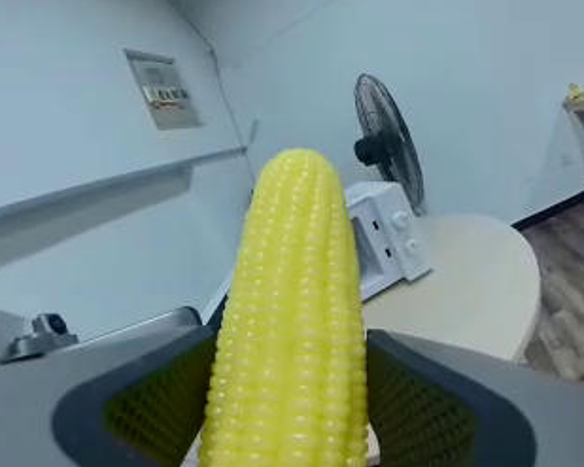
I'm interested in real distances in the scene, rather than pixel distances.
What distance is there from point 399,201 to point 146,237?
120.2cm

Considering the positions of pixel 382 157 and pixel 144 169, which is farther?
pixel 382 157

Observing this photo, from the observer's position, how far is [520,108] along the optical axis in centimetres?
149.9

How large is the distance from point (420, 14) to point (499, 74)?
2.232 feet

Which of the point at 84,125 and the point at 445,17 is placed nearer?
the point at 84,125

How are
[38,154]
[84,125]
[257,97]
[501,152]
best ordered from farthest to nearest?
[257,97] → [501,152] → [84,125] → [38,154]

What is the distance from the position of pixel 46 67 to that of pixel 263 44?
1.53 metres

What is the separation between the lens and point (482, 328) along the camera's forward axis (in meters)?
0.46

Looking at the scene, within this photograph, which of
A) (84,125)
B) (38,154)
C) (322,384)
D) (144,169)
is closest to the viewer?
(322,384)

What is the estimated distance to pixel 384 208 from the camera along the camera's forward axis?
25.87 inches

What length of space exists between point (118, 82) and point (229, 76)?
3.484ft

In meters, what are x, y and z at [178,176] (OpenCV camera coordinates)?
(-0.691, -0.334, 1.638)

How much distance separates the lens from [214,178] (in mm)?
1781

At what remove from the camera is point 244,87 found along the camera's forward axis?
2076mm

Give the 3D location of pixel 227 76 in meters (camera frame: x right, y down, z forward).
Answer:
(-0.534, -1.274, 2.082)

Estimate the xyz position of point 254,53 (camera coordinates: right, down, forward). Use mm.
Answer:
(-301, -1394, 1946)

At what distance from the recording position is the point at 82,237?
105.2cm

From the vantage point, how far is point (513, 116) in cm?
153.6

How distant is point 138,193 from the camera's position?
1.36 m

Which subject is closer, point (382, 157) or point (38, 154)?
point (38, 154)

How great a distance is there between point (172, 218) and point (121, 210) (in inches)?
12.14

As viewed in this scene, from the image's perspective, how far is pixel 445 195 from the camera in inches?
74.45

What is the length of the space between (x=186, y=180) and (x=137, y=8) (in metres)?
1.29
